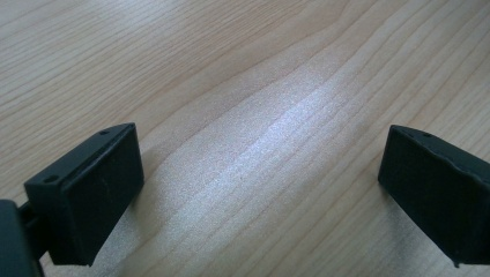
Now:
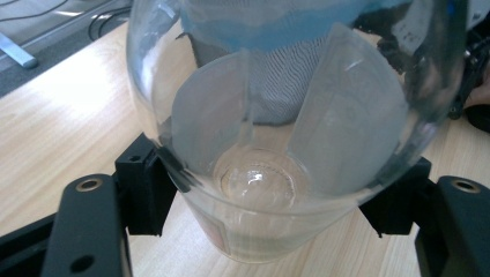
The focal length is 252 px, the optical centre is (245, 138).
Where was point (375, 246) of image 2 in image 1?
out of view
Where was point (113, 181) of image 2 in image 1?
on the gripper
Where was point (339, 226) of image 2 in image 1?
out of view
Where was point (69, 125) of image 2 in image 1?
out of view
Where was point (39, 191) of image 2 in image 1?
out of view
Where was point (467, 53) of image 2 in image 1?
out of view
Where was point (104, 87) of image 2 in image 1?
out of view
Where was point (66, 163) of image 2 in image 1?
out of view
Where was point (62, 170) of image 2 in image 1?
out of view
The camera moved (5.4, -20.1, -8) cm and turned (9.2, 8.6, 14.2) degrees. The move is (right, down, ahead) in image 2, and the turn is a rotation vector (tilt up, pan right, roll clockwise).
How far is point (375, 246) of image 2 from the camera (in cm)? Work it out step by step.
In image 1: out of view, so can't triangulate
Estimated depth ≈ 25.7 cm
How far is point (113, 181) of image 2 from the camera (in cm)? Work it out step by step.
In image 1: it moves with the camera, so can't triangulate
Estimated depth ≈ 7.4 cm
